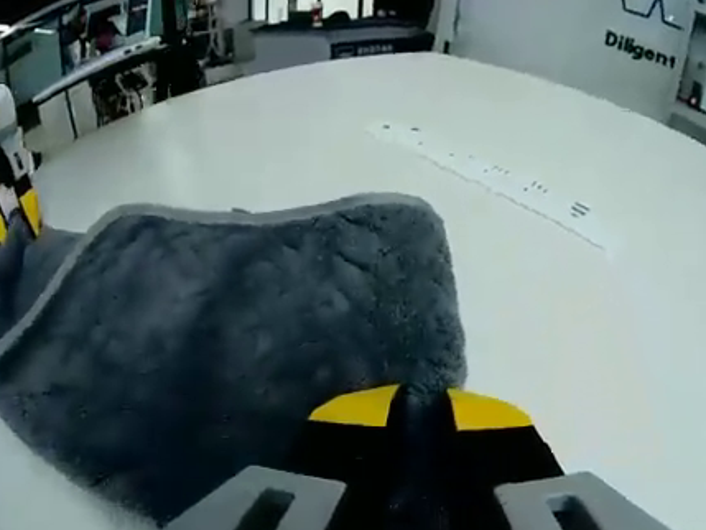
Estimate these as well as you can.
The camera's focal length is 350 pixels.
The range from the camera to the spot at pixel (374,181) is 28 cm.
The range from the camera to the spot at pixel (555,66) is 179 cm.
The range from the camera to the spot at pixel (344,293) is 14 cm.
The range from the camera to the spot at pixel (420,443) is 9 cm.
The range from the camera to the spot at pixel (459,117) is 40 cm.
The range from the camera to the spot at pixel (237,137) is 37 cm.
